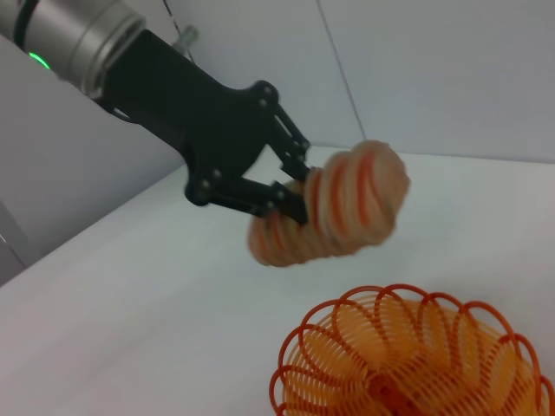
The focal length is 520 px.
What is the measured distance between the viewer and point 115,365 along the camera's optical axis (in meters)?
0.511

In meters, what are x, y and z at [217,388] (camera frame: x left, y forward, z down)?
(0.053, 0.421, 0.143)

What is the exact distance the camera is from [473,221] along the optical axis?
1.534 feet

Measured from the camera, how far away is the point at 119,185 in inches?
37.50

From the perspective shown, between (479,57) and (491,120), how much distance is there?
65 mm

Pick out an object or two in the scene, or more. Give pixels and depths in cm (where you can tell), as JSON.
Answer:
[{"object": "bread", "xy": [346, 204]}, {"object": "basket", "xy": [408, 360], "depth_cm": 35.5}]

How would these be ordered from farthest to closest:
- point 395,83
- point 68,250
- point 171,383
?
1. point 68,250
2. point 395,83
3. point 171,383

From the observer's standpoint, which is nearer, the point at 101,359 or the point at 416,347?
the point at 416,347

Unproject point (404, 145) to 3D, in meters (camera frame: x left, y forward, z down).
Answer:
(-0.146, 0.634, -0.077)

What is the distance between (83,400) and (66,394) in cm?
3.1

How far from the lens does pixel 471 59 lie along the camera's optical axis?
497 mm

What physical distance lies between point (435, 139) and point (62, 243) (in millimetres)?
662

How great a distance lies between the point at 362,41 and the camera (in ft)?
1.937

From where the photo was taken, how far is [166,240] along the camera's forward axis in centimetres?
71.5

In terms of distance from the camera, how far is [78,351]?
1.847 ft

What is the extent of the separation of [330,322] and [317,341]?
1.8 cm

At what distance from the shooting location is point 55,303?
0.691 metres

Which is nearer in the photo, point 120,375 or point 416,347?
point 416,347
